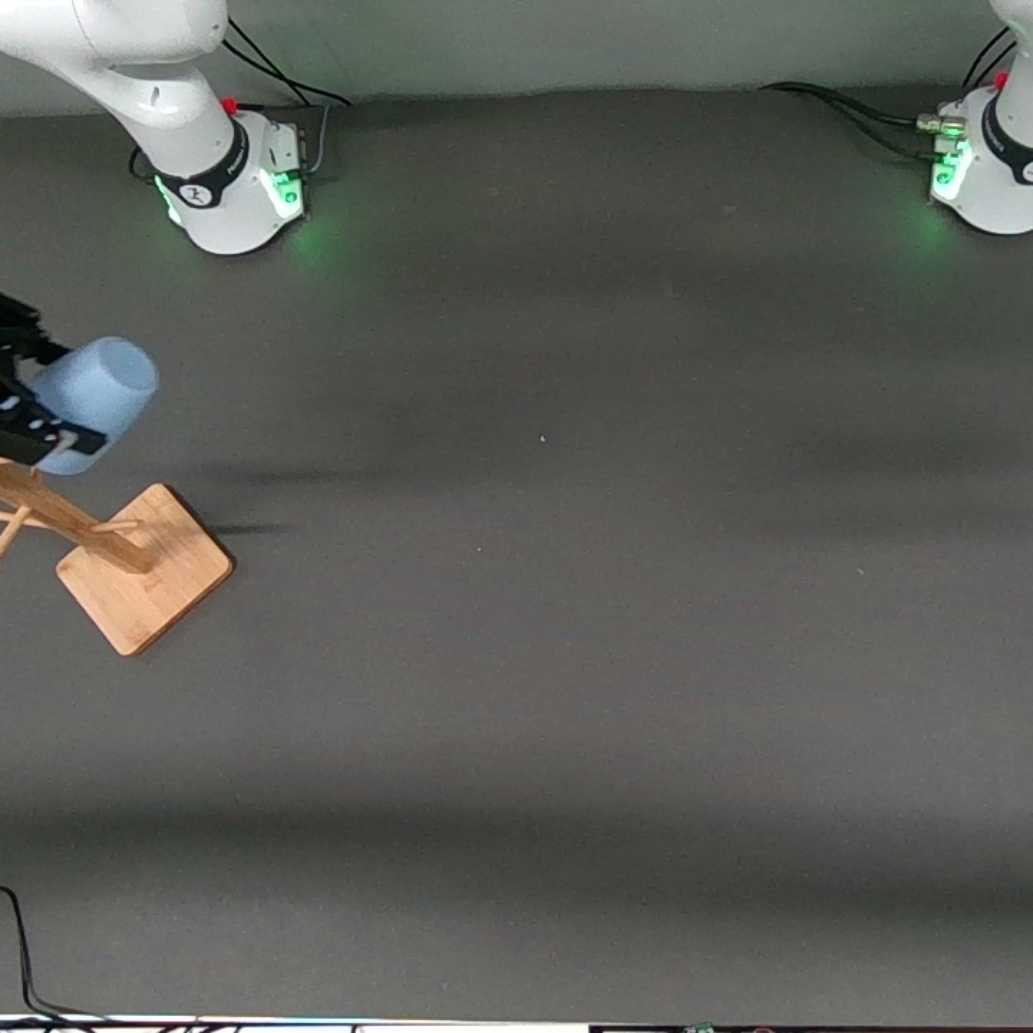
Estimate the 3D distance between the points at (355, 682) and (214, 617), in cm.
18.7
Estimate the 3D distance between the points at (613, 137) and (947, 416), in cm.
59.3
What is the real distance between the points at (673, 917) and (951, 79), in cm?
116.6
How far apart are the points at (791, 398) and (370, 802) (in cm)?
68.0
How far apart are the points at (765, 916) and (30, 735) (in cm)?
82.6
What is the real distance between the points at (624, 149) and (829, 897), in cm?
97.4
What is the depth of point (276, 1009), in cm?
94.2
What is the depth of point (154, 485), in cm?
113.7
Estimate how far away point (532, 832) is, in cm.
99.2
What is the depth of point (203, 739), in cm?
103.3
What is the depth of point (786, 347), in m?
1.177
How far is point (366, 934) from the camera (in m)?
0.964
